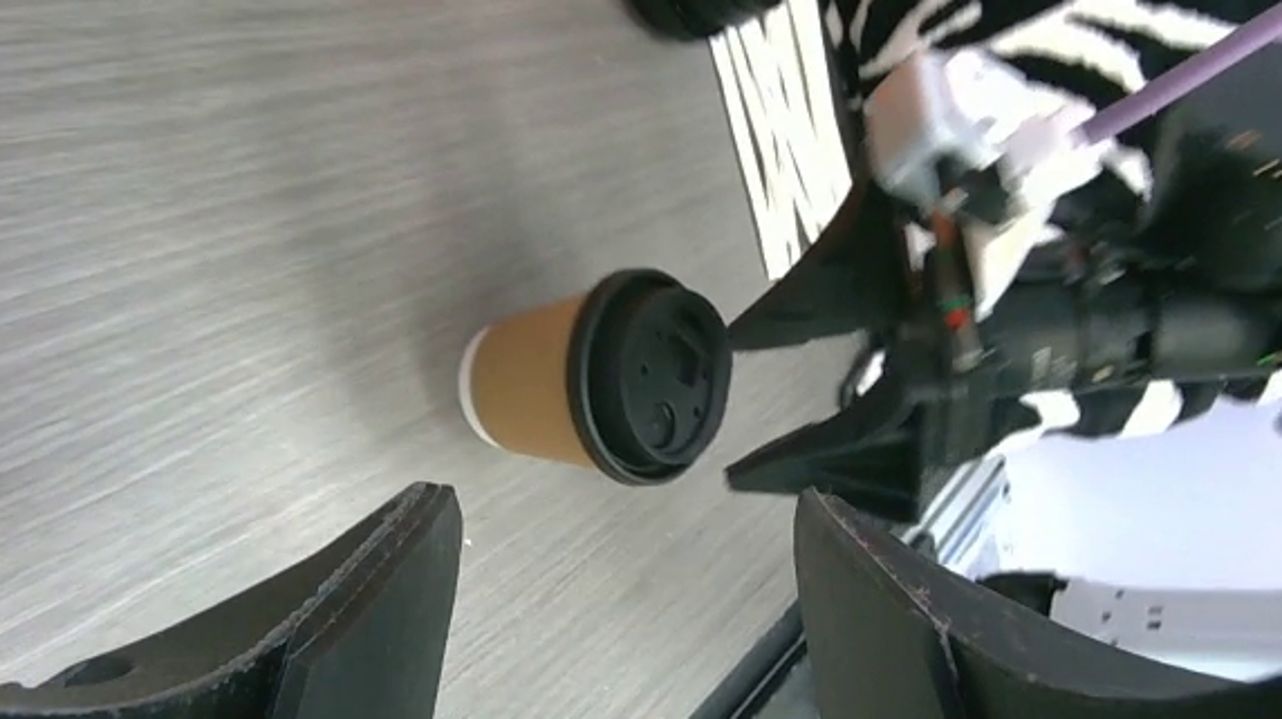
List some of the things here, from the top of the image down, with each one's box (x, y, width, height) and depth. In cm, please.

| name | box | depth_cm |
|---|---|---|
| black plastic lid stack | [569, 271, 164, 215] | 34.3 |
| brown paper cup | [459, 271, 272, 215] | 33.2 |

